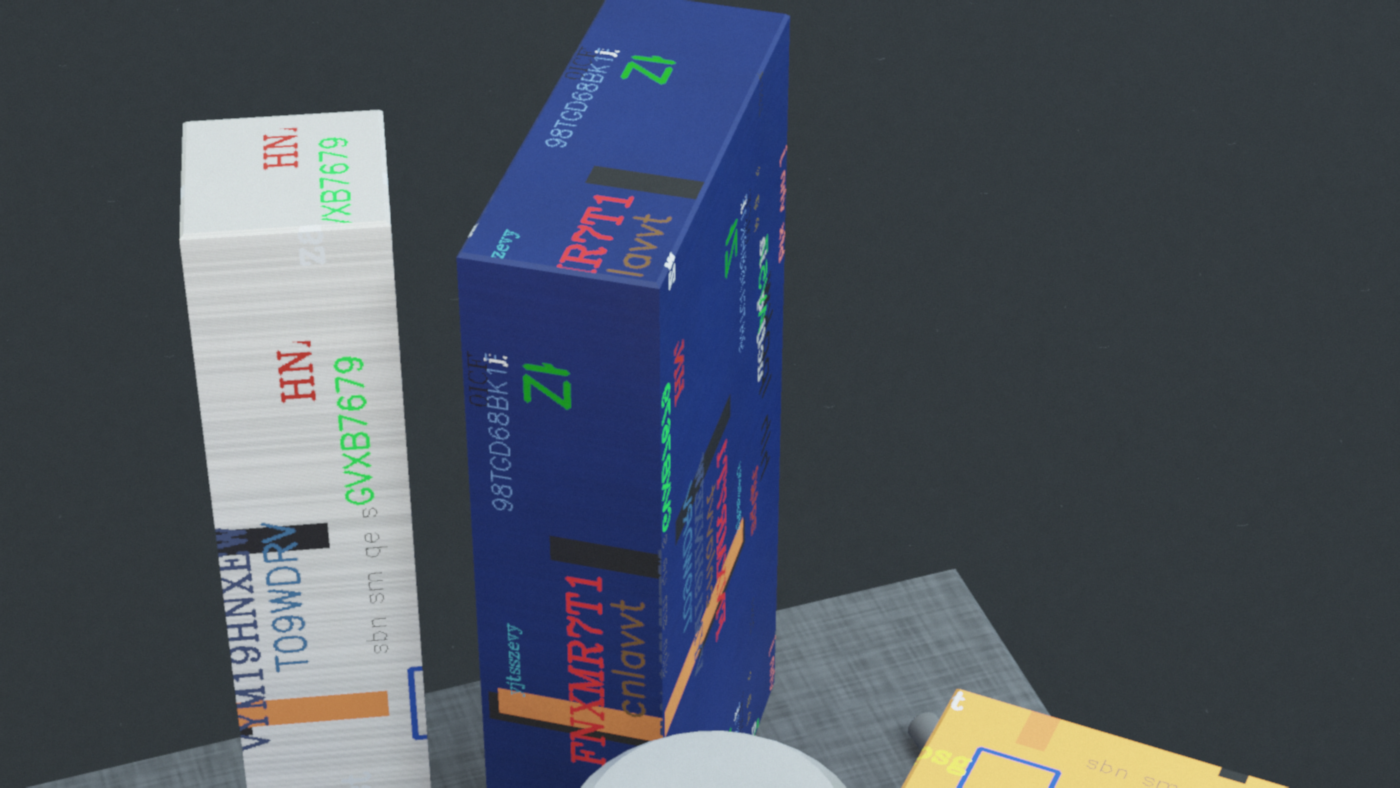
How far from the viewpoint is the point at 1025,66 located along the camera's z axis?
2740 millimetres

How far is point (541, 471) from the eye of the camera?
58.8 cm

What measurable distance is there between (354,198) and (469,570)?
1622mm

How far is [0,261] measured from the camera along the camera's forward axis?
2.491 meters

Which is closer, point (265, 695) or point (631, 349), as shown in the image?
point (631, 349)

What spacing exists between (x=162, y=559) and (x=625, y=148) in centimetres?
165.4

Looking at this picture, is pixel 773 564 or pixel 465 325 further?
pixel 773 564

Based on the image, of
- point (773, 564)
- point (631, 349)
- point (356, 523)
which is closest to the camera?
point (631, 349)

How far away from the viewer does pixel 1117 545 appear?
2207mm

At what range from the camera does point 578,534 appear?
595 millimetres

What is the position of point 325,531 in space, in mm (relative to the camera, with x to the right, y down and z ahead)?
(-75, 28, 609)

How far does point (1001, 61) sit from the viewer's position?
9.012 feet

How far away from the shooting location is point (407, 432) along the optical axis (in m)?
2.311

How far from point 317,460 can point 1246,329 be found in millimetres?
1893

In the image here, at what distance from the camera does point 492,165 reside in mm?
2608

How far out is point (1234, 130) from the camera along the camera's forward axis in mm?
2655

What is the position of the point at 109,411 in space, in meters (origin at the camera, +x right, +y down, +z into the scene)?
(-0.453, 0.013, 2.331)

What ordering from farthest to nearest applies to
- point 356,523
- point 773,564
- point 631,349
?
1. point 773,564
2. point 356,523
3. point 631,349

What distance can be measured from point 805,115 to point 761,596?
6.519 ft

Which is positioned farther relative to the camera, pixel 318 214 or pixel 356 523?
pixel 356 523

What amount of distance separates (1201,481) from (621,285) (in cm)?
175.6

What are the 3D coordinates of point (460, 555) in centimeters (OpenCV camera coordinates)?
(-17.3, 11.7, 219.7)

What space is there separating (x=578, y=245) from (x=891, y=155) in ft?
6.805
